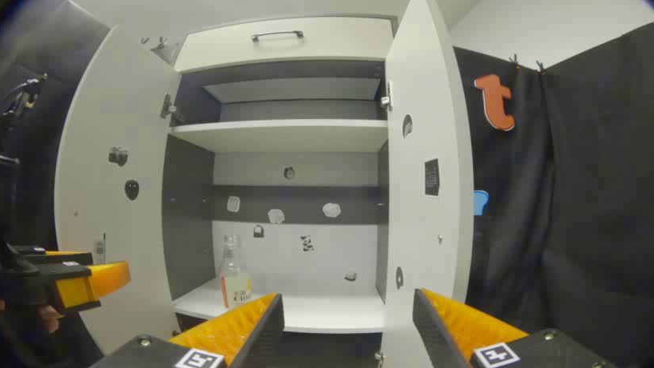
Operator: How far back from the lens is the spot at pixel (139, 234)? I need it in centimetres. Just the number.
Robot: 37.5
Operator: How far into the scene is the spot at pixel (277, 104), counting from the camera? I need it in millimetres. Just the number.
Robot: 743
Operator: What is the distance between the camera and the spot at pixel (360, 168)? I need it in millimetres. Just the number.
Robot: 750
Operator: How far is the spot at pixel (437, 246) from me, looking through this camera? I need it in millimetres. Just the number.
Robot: 227
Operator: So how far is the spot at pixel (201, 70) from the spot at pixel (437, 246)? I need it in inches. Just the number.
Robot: 23.3
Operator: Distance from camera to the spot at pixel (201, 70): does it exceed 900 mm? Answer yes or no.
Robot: No
